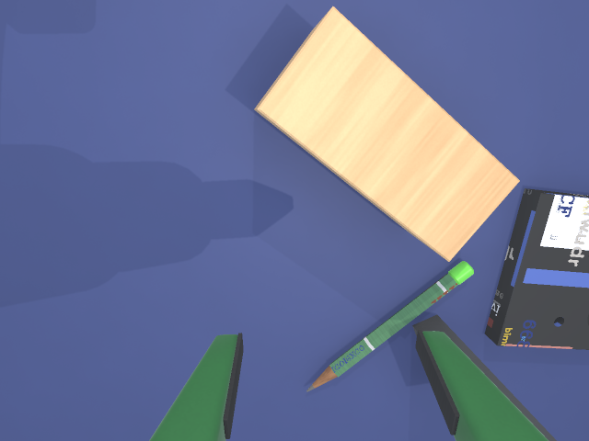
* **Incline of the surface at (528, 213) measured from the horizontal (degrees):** 90
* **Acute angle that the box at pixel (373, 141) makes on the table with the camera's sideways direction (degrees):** 38
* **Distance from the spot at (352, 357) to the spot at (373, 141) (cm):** 14
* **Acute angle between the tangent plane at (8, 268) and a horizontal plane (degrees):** 0
